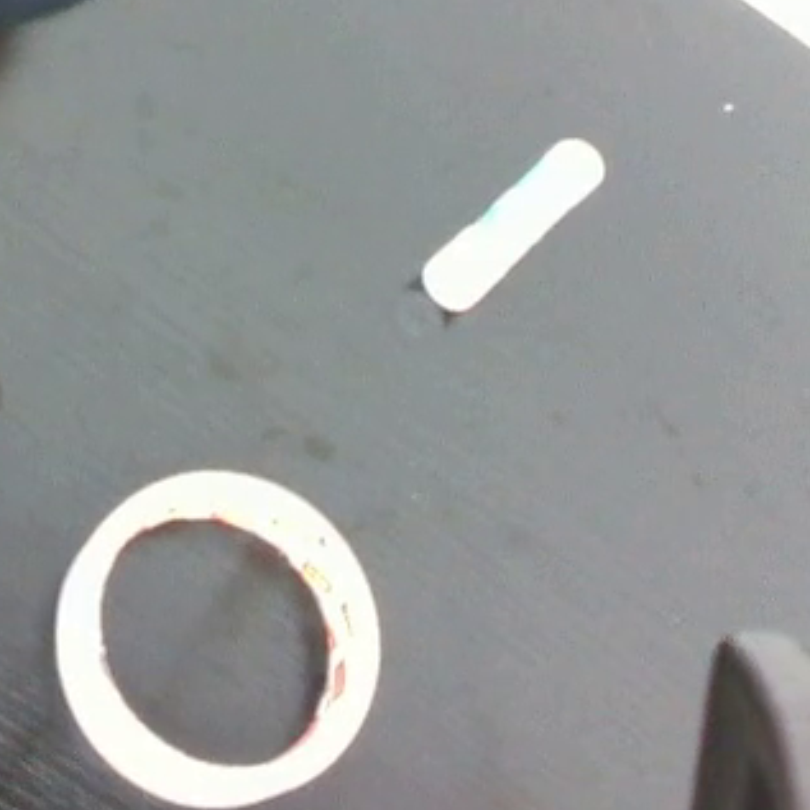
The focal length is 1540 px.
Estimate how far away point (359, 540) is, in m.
0.473
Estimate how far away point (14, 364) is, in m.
0.454
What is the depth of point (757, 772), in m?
0.098
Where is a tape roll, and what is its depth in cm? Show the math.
Pixel: (233, 499)
Endpoints: (100, 525), (335, 759)
Size in pixels = √((335 - 100)² + (759 - 525)²) = 332 px
Physical size ≈ 9.0 cm
Depth = focal length · physical size / size in pixels = 1540 · 9.0 / 332 = 41.7 cm
